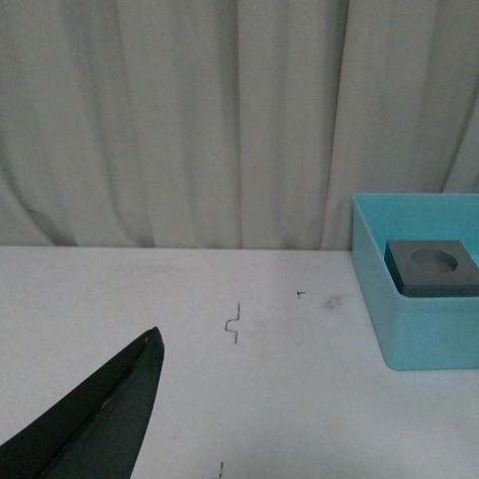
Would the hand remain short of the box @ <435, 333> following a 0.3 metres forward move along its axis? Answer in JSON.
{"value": false}

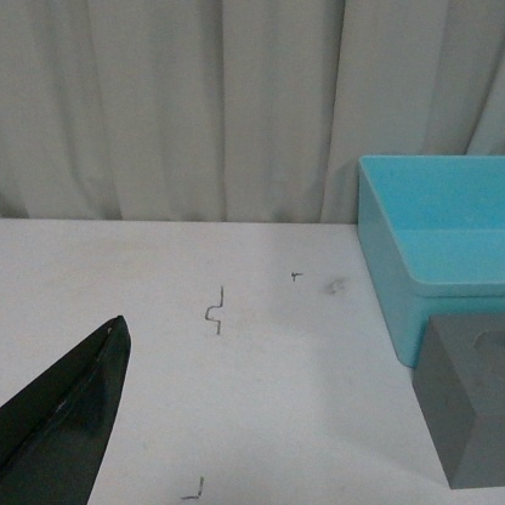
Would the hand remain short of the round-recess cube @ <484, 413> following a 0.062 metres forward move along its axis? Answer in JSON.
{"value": true}

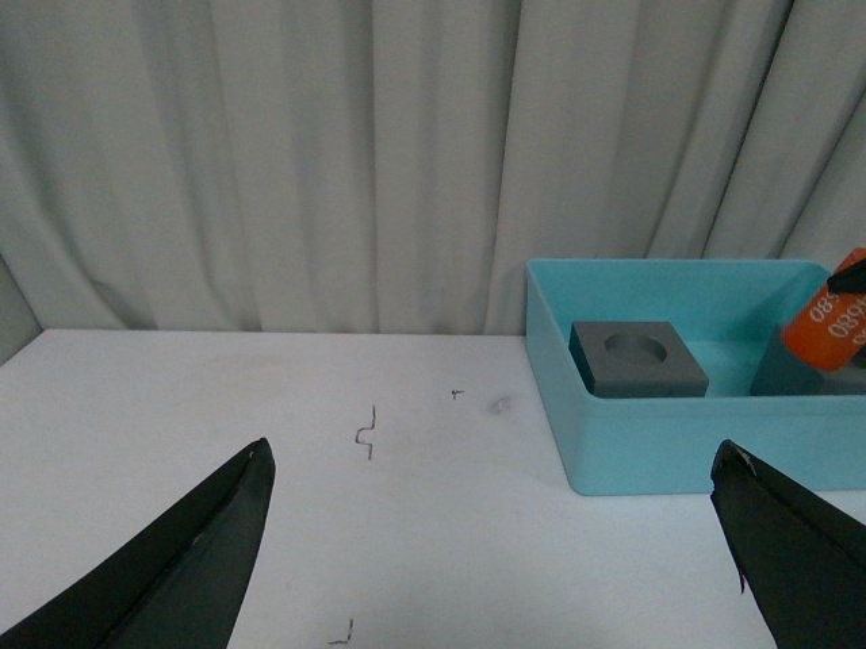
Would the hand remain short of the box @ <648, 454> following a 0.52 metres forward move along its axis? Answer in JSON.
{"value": false}

